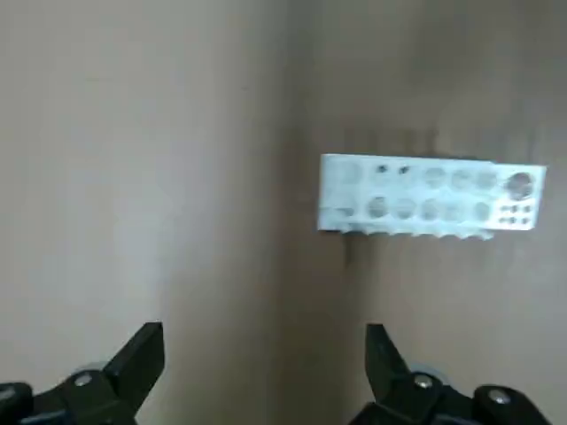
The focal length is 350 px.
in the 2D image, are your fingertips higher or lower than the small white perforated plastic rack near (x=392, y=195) lower
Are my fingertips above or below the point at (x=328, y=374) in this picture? above
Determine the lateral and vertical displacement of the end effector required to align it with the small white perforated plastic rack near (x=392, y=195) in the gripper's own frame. 11.8 centimeters right, 4.7 centimeters up
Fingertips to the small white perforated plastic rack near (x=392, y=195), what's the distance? around 25.0 centimeters
